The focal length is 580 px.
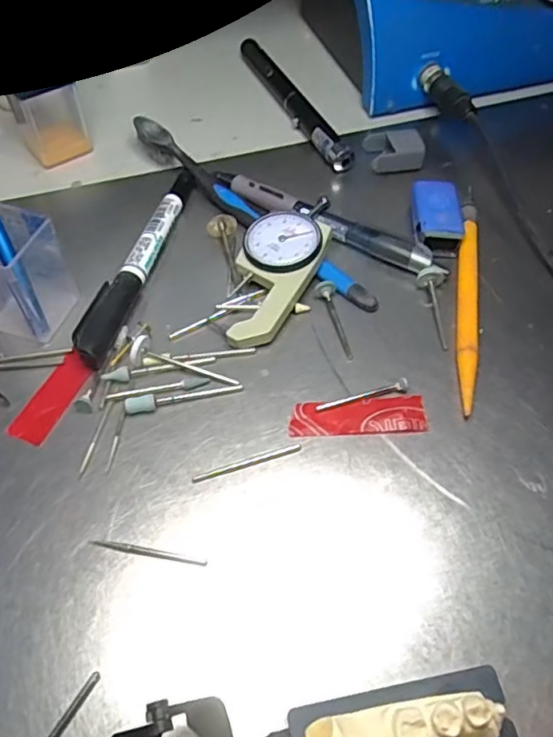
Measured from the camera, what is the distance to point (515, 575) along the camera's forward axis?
0.200 meters

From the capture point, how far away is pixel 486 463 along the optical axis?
8.84 inches

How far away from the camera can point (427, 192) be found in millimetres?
298

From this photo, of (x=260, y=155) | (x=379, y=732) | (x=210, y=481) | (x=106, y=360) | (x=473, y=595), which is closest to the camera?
(x=379, y=732)

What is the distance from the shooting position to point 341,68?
404 millimetres

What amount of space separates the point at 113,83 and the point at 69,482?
0.984 ft

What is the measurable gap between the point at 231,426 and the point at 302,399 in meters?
0.032

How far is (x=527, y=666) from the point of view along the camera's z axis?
18.4cm

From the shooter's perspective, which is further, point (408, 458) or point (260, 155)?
point (260, 155)

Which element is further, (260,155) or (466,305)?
(260,155)

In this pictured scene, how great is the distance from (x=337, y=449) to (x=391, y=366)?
49 millimetres

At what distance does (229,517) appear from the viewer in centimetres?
21.3

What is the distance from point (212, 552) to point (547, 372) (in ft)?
0.524

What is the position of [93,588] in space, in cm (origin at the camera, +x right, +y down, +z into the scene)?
(-6.3, 7.6, 19.9)

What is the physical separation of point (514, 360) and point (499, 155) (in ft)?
0.487

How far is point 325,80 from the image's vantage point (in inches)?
15.94

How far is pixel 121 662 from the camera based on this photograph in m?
0.185

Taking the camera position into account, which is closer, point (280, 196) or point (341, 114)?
point (280, 196)

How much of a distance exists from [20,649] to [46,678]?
1.3 centimetres

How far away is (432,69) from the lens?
349 millimetres

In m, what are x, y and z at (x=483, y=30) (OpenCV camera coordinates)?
(0.127, -0.207, 0.354)

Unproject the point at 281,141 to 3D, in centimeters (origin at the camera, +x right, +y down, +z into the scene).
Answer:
(0.3, -13.8, 35.2)

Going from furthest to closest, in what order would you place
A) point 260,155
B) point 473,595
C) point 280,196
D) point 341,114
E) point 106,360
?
point 341,114 > point 260,155 > point 280,196 > point 106,360 > point 473,595
